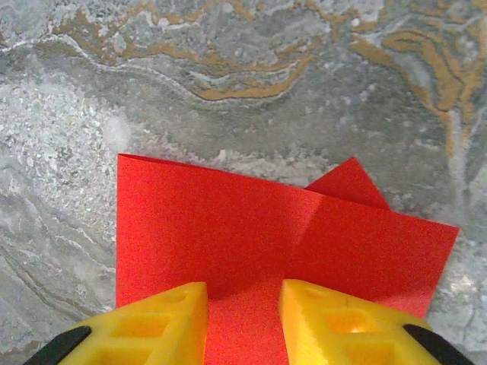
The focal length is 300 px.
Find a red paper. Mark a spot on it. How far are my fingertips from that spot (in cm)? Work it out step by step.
Where the fingertips would meet: at (247, 295), depth: about 9.3 cm
Red paper: at (239, 233), depth: about 9.0 cm
Ahead = object depth - fingertip depth = 9.0 - 9.3 = -0.3 cm
Right of the fingertips: about -0.3 cm
Down from the fingertips: about -2.0 cm
Distance = sqrt(ahead^2 + right^2 + down^2) = sqrt((-0.3)^2 + (-0.3)^2 + (-2.0)^2) = 2.0 cm
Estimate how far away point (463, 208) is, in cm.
7.1
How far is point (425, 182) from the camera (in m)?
0.072
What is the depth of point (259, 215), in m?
0.087
